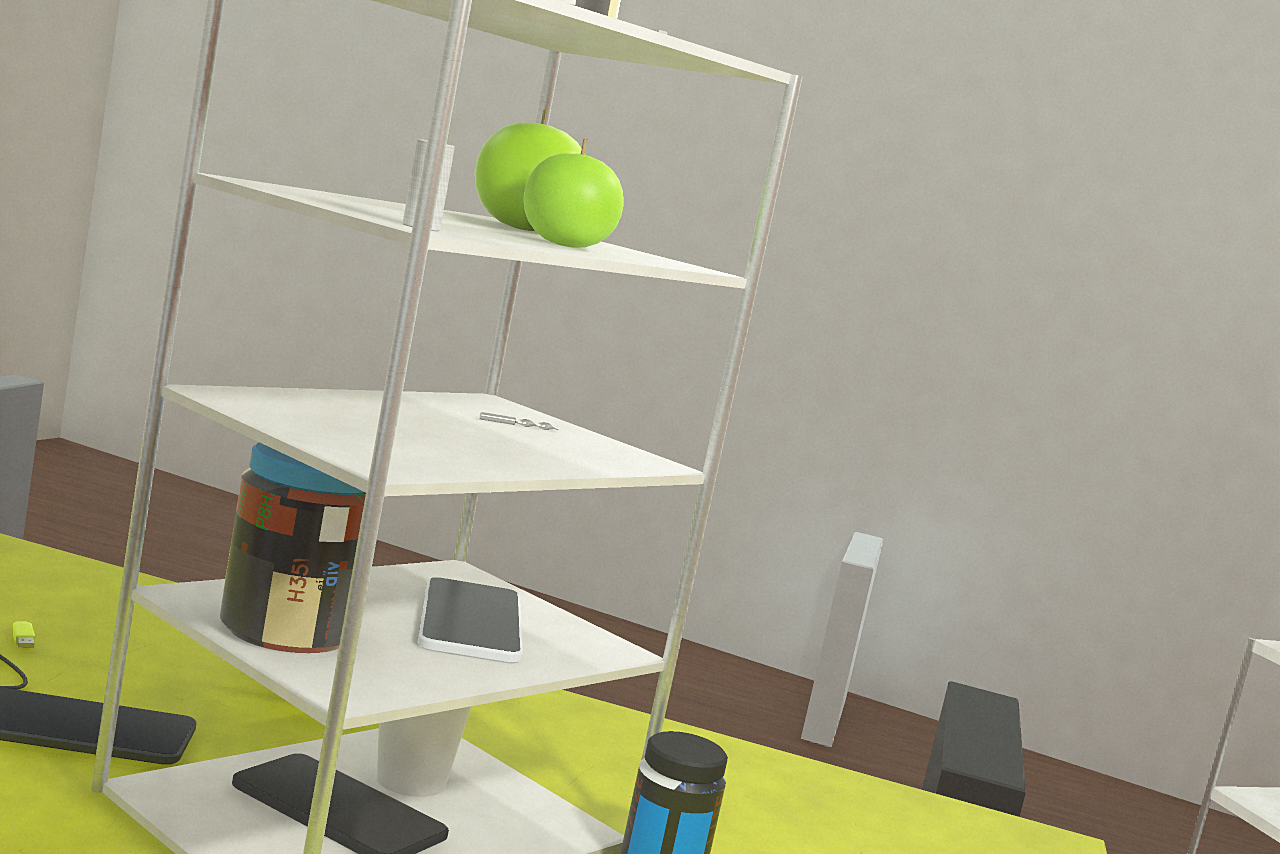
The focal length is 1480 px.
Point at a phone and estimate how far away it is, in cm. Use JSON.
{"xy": [350, 808], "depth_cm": 102.2}
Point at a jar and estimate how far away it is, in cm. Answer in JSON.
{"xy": [676, 796], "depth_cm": 100.1}
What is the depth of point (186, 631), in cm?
93.8
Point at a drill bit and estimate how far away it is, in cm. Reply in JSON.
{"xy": [514, 421], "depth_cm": 106.7}
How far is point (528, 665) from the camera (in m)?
0.990
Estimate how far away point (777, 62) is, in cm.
410.6
